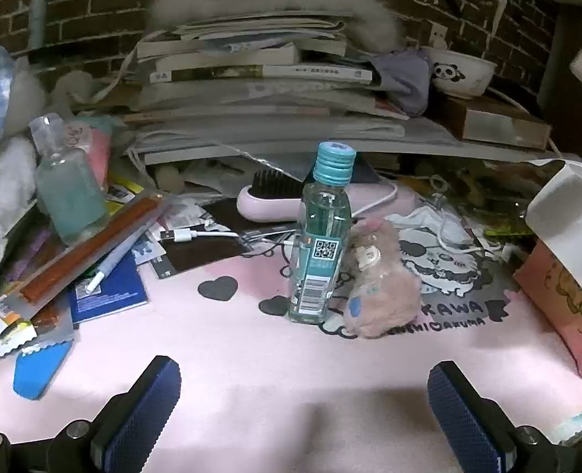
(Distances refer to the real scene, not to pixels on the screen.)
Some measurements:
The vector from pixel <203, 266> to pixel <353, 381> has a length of 14.1 cm.
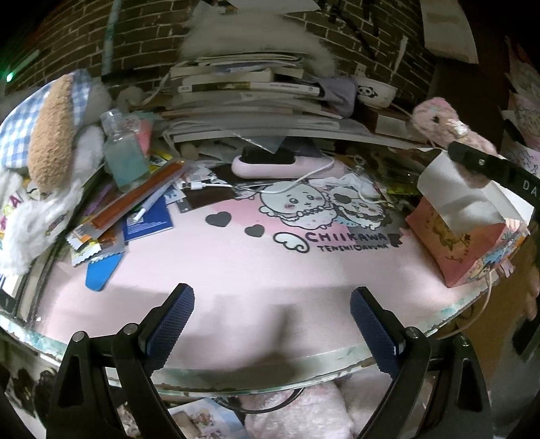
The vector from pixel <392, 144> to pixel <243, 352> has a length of 42.9 cm.
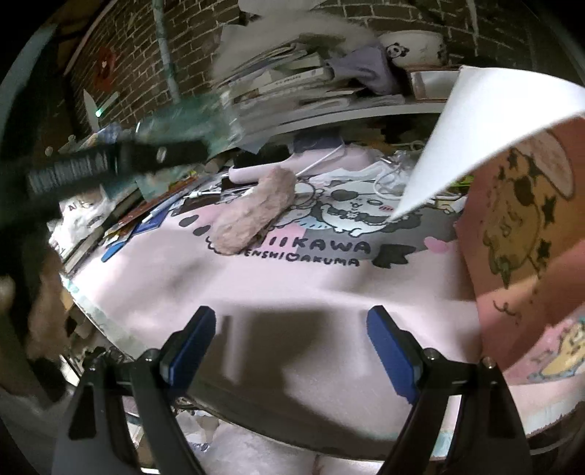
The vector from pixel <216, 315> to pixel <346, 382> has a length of 9.8 cm.
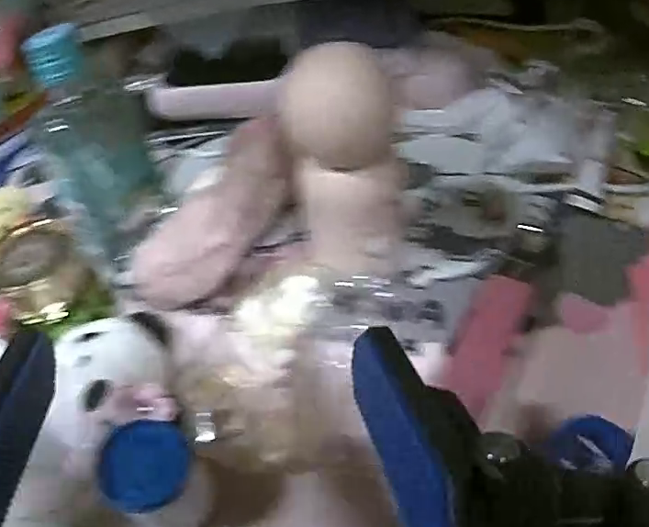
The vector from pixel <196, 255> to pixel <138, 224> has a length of 6.4 cm.
